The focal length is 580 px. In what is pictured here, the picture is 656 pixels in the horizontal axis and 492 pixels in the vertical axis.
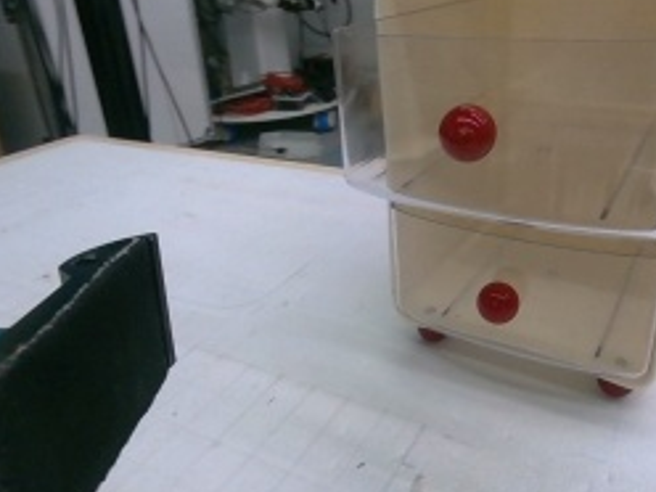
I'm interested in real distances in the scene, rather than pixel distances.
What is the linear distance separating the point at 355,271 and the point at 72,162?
42.2 cm

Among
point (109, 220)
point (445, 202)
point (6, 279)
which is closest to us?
point (445, 202)

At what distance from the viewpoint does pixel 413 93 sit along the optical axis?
19.0cm

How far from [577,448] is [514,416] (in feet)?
0.09

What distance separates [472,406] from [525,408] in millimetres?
22

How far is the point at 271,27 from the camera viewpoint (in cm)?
295.4

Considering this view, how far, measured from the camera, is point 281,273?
1.215ft

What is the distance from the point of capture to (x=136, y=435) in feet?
0.84

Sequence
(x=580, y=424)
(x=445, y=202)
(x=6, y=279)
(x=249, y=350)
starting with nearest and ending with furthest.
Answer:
(x=445, y=202) → (x=580, y=424) → (x=249, y=350) → (x=6, y=279)

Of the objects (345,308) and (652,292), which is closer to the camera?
(652,292)

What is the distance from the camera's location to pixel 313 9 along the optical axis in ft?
9.73

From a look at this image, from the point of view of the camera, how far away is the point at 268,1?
9.319 ft

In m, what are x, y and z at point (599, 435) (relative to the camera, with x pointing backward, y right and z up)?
(-0.220, 0.108, -0.075)

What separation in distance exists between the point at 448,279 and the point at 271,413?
9.7 cm

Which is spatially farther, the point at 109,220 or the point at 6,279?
the point at 109,220

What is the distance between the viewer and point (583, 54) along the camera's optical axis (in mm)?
160

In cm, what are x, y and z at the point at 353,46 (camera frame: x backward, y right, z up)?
(-19.8, 0.9, 6.9)

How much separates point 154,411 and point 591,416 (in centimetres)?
18.9

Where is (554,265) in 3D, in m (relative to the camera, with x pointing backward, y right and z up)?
(-0.216, 0.088, -0.008)

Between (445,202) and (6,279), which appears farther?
(6,279)

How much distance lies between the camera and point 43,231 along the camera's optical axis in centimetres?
47.8

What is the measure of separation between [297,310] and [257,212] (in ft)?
0.51

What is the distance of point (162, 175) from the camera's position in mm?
571
